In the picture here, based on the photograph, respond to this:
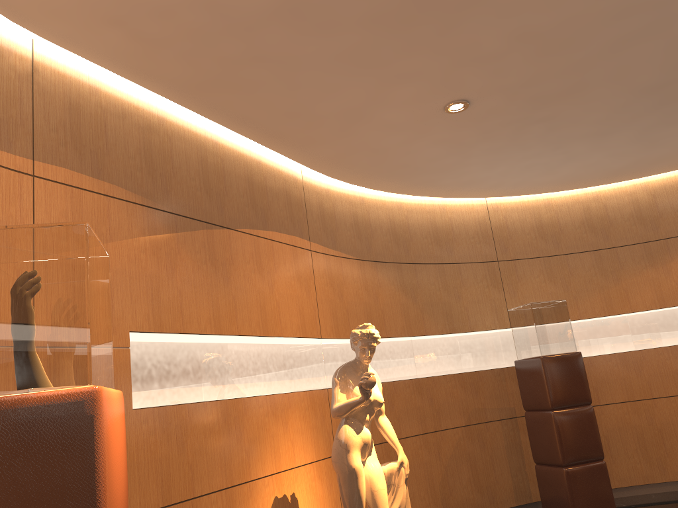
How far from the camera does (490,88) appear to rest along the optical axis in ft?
13.4

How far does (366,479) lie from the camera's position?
12.4 ft

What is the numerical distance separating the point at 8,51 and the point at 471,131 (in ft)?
10.8

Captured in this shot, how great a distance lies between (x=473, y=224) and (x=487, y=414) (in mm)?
2042

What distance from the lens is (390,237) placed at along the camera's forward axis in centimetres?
595

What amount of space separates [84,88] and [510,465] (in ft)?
16.8

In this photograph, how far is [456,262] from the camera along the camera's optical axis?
6.33 meters

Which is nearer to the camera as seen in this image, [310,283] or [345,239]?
[310,283]

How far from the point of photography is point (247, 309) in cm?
405

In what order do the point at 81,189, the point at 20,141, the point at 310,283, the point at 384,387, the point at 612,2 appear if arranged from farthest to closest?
the point at 384,387 > the point at 310,283 > the point at 612,2 > the point at 81,189 > the point at 20,141

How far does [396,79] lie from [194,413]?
7.94ft

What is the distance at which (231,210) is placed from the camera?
414 cm

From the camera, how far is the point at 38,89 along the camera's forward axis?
2985mm

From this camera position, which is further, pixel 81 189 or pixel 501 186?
pixel 501 186

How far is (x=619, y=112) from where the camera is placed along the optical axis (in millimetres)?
4760

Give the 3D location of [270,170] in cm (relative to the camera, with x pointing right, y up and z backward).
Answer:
(-55, 67, -470)

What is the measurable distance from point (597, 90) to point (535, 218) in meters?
2.54

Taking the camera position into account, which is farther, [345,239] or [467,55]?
[345,239]

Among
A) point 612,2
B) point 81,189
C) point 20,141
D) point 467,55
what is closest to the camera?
point 20,141

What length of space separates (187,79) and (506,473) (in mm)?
4773

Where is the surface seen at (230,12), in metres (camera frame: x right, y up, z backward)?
(-0.54, 1.21, -2.95)

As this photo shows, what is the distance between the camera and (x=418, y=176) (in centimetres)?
561

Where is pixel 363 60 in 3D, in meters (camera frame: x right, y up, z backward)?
(0.15, 1.17, -3.53)
